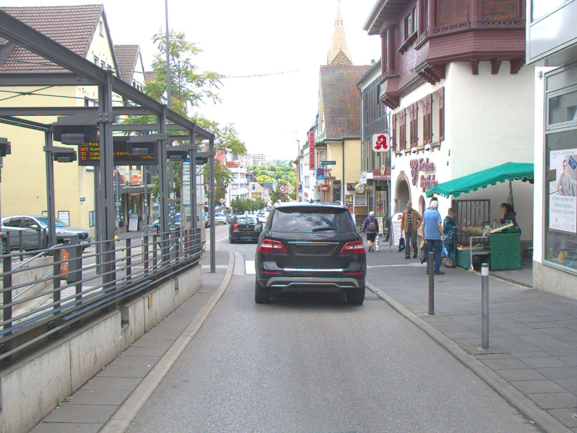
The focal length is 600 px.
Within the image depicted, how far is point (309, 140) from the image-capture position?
213 ft

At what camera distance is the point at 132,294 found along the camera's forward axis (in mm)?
6754

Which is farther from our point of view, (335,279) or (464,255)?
(464,255)

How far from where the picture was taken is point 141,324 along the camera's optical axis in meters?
7.17

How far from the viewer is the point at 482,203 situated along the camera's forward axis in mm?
17378

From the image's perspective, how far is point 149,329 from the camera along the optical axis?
24.7ft

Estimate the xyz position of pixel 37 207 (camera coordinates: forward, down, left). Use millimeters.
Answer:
(34058, -459, 14242)

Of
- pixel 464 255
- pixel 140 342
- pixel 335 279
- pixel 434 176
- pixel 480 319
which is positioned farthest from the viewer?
pixel 434 176

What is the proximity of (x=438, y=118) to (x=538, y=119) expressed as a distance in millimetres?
8103

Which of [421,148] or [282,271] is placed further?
[421,148]

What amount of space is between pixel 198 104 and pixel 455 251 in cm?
1049

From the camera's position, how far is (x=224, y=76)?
20.6 m

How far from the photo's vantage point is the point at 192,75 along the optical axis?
20086mm

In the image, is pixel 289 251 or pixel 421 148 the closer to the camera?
pixel 289 251

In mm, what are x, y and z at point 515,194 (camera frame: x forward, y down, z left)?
(17405, -604, -6639)

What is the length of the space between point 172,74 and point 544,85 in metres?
12.4

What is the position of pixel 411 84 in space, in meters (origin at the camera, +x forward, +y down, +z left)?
(21.80, -4.60, -4.48)

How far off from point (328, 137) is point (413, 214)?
1334 inches

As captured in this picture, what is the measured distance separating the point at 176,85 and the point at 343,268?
12645 millimetres

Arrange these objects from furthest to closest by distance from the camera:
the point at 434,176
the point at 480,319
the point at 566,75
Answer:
1. the point at 434,176
2. the point at 566,75
3. the point at 480,319

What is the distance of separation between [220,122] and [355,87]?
40.0m

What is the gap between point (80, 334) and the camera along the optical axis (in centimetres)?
515

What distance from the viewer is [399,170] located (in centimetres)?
2504
